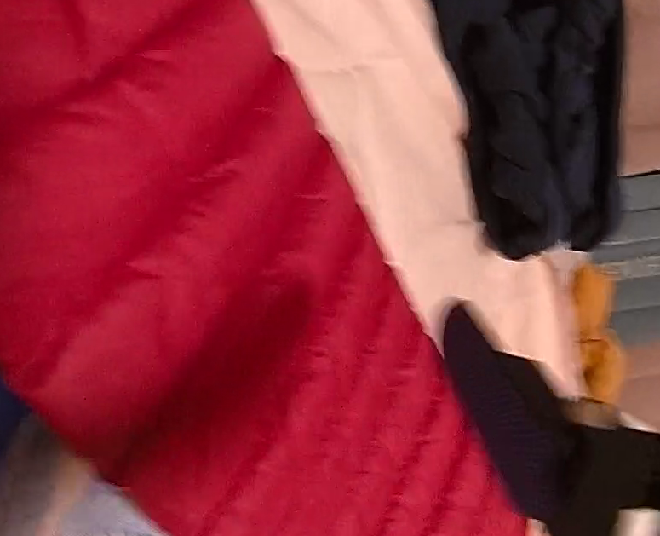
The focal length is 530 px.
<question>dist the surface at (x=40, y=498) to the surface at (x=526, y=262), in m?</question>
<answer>0.501</answer>
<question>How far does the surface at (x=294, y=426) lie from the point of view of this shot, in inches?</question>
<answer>5.6</answer>
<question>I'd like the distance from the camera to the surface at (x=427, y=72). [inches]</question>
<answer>13.7</answer>
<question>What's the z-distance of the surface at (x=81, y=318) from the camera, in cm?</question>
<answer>8.7</answer>
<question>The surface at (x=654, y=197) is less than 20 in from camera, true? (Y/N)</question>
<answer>N.</answer>
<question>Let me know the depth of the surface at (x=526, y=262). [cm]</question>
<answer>51.5</answer>
